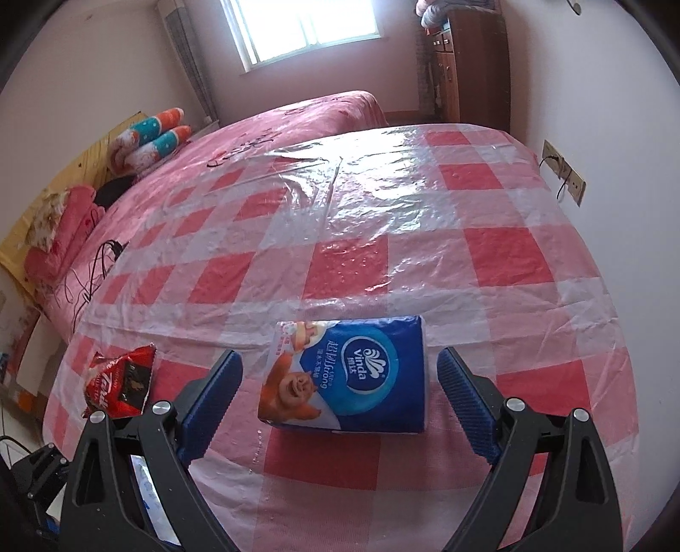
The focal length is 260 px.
- farther one between the blue tissue pack located at 347,378 and the point at 296,74: the point at 296,74
- farther one between the point at 260,64 and the point at 429,66: the point at 260,64
- farther one between the point at 292,106 and the point at 171,102: the point at 171,102
- farther one between the point at 433,321 and the point at 233,292: the point at 233,292
- distance the blue tissue pack located at 347,378 to the point at 292,106: 5.7ft
- Euclidean distance the point at 233,292 to the point at 260,64: 9.4ft
